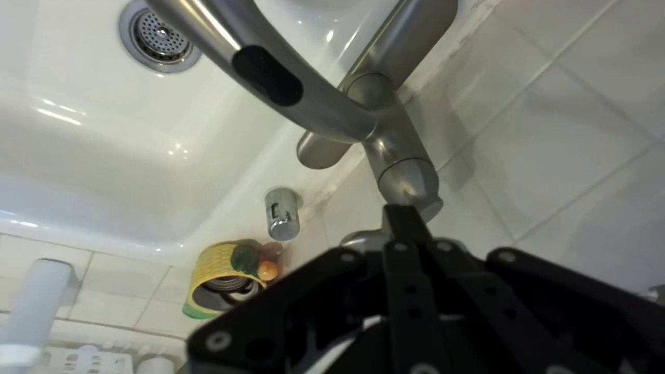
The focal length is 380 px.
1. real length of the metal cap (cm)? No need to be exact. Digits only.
8
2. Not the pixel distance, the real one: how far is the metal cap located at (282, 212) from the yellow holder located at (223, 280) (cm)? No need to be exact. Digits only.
18
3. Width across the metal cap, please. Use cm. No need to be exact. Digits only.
4
